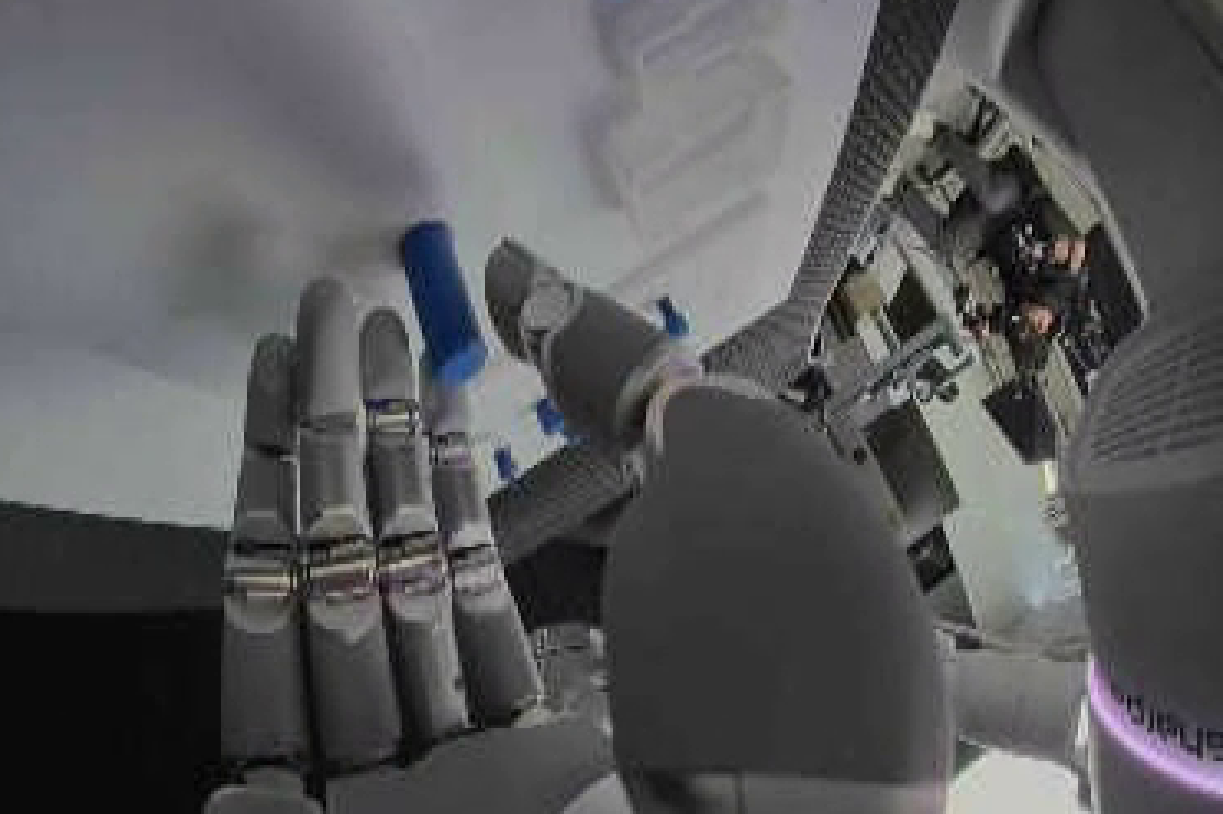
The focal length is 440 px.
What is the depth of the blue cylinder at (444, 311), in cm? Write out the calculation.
True span: about 4.2 cm
Edges: (419, 224), (464, 379)
Span in pixels = sqrt((464 - 419)^2 + (379 - 224)^2) = 161 px
Distance from the camera = focal length * true span / span in pixels = 440 * 4.2 / 161 = 11.5 cm
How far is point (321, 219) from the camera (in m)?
0.110
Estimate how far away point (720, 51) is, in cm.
11.9
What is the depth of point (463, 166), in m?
0.122
